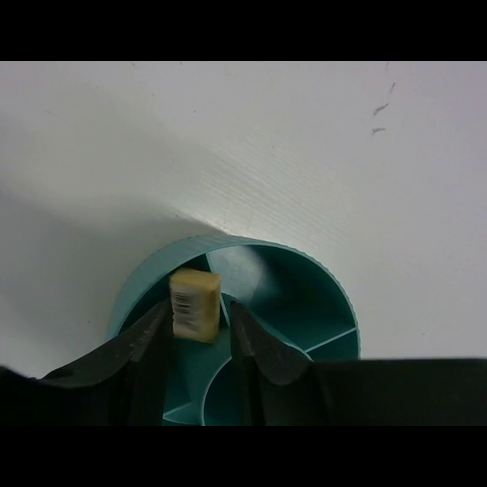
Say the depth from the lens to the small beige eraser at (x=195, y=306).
6.2 in
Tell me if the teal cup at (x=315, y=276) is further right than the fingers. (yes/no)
yes
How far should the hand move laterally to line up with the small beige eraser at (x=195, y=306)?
left: 0.1 in
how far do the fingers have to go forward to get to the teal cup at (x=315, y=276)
1.7 in
